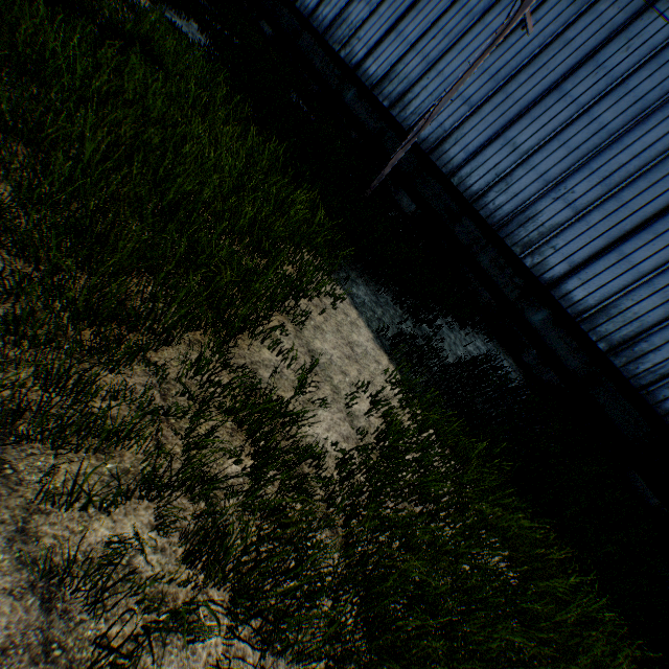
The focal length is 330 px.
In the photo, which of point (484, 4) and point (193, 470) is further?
point (484, 4)

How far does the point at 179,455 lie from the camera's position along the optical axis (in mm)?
2674

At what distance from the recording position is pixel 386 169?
32.0 feet

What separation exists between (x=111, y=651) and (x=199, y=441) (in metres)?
1.36

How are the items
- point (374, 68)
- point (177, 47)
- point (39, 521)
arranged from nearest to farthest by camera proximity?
point (39, 521), point (177, 47), point (374, 68)

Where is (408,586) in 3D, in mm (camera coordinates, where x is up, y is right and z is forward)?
(-2146, 627, 2844)

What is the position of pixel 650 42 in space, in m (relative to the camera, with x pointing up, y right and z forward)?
(9.59, 10.38, 10.98)

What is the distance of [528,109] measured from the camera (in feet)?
40.6

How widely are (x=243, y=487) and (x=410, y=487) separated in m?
2.14

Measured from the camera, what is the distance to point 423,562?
3.37 m

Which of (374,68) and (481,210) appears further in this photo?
(374,68)

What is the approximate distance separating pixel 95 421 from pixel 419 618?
121 inches

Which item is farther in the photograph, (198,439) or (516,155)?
(516,155)

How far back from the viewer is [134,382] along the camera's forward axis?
2.79 metres

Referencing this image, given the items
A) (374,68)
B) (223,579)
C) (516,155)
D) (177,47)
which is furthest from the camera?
(374,68)

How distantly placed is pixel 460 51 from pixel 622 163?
7.67m

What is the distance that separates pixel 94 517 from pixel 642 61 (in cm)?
1774

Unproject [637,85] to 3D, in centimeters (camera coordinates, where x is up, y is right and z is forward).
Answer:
(826, 1002, 1108)

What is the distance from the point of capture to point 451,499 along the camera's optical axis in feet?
14.4

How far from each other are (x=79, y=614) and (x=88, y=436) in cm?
102

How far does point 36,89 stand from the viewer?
147 inches

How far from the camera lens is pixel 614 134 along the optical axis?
37.0ft

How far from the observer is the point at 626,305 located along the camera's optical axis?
11.0 meters
